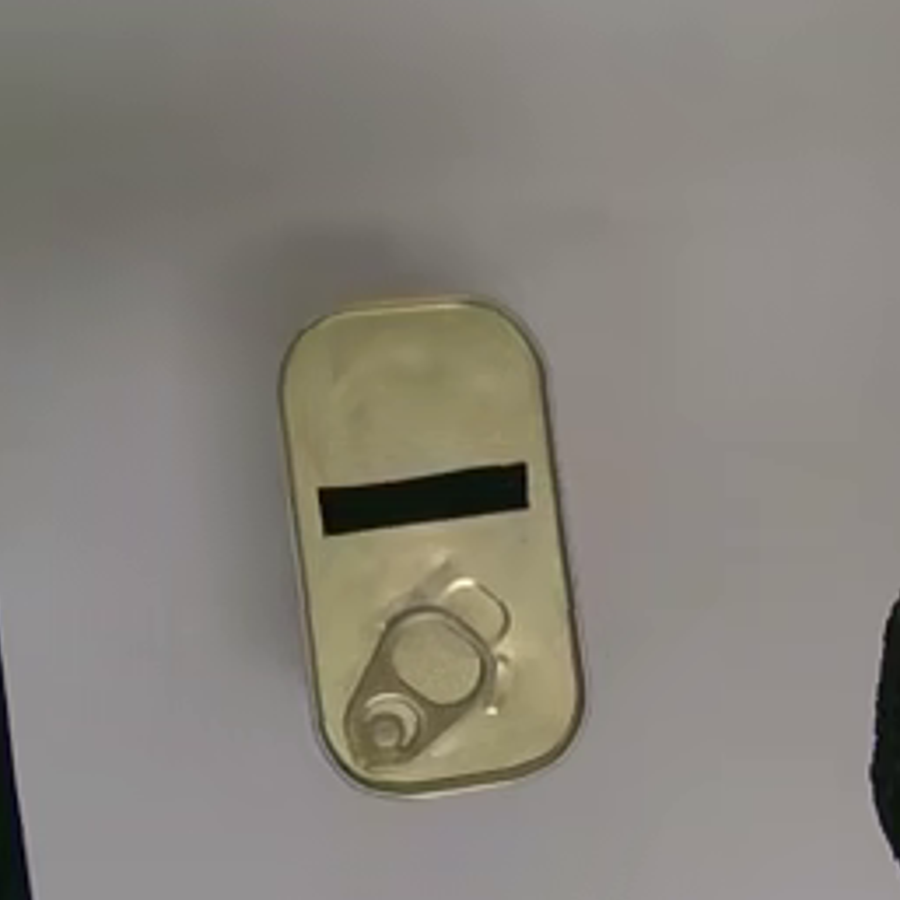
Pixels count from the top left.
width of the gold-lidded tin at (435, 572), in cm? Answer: around 5.4 cm
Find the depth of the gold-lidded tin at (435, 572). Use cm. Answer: around 28.3 cm
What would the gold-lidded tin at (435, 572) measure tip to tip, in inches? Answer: around 3.9 in
